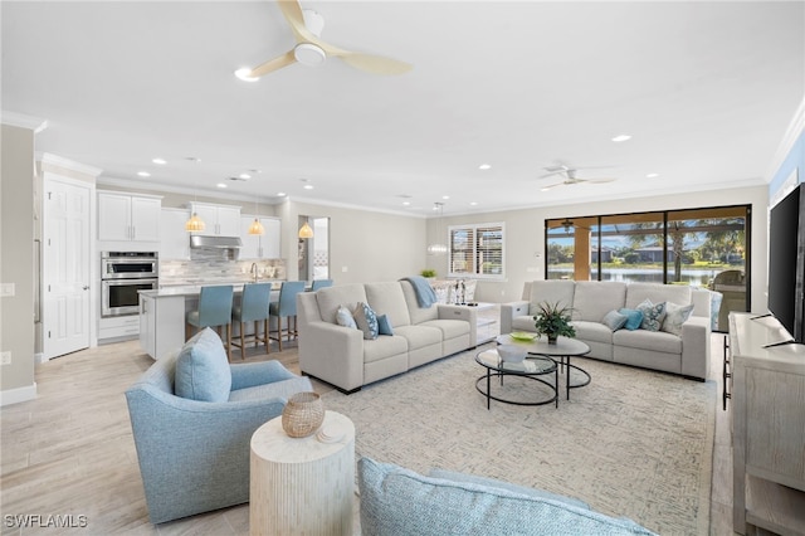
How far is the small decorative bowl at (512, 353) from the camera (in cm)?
316.0
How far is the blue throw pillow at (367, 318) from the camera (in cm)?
382.2
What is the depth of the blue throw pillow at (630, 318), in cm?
435.9
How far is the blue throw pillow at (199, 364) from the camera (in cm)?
189.6
